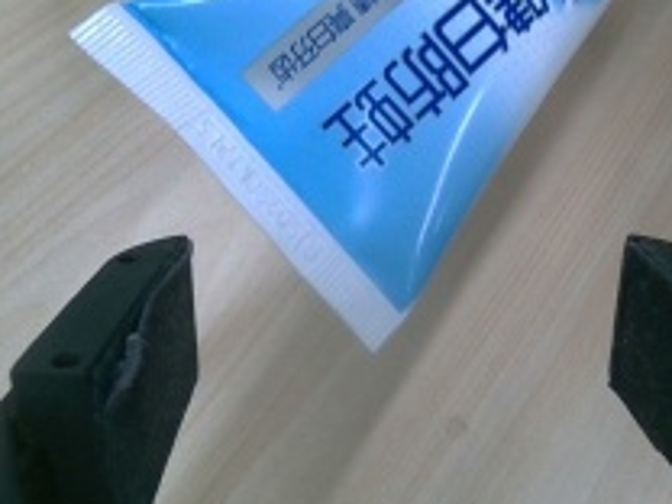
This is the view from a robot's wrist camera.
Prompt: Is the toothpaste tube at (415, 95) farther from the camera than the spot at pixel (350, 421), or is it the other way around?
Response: the spot at pixel (350, 421)

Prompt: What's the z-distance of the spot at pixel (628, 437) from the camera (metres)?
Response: 0.206 metres

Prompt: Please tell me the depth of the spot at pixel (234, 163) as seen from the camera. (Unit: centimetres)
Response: 9.7 centimetres

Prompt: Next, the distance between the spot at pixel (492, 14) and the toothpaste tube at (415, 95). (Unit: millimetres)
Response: 20 millimetres

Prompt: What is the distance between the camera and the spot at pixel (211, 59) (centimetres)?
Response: 9.7 centimetres

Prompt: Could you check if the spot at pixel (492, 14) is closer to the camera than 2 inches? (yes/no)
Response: no

